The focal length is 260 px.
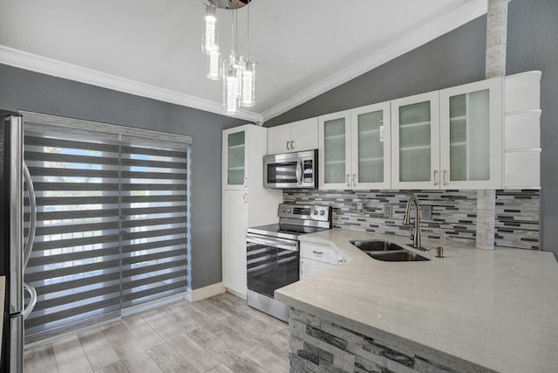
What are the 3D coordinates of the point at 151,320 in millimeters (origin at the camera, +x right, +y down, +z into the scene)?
(-1361, 1421, 2779)

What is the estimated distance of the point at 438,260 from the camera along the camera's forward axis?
166cm

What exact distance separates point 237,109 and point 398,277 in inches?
54.4

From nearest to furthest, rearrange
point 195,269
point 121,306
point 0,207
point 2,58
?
point 0,207, point 2,58, point 121,306, point 195,269

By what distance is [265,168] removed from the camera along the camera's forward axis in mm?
3354

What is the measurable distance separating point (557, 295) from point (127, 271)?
10.8ft

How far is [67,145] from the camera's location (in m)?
2.41

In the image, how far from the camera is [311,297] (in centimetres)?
108

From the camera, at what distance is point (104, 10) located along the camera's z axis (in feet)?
5.93

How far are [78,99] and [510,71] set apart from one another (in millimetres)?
3730

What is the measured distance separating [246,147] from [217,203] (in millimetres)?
868

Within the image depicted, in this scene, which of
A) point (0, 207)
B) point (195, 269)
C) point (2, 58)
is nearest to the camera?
point (0, 207)

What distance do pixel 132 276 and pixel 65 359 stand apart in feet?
2.73

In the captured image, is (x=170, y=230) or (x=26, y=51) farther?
(x=170, y=230)

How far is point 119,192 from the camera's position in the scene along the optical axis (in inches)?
106

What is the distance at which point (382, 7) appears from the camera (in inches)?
80.0

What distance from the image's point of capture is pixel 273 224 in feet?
11.3

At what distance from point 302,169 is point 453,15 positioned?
6.26ft

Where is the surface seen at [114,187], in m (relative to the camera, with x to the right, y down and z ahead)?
(-1.69, 0.01, 2.68)

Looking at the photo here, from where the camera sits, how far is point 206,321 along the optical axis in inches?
109

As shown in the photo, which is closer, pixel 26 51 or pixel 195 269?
pixel 26 51

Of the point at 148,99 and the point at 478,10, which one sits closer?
the point at 478,10

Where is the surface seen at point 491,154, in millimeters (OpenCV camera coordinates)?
(1519, -231, 1866)
